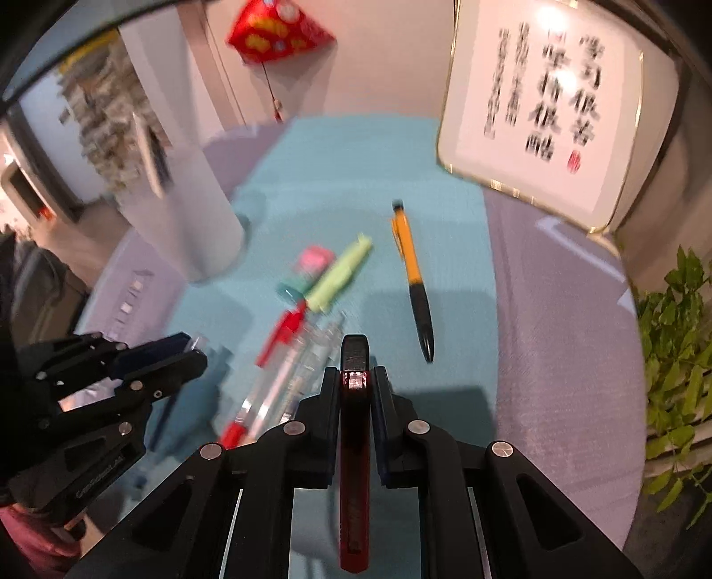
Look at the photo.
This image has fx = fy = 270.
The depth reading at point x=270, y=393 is 6.1 inches.
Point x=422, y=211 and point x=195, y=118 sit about 27.0 inches from each other.
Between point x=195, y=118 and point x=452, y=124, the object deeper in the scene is point x=195, y=118.
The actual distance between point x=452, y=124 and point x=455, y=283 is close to 6.4 inches.
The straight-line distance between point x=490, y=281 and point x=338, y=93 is 21.6 inches.
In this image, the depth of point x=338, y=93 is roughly 18.6 inches.
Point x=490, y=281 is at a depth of 7.1 inches.
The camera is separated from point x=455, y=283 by 7.2 inches.
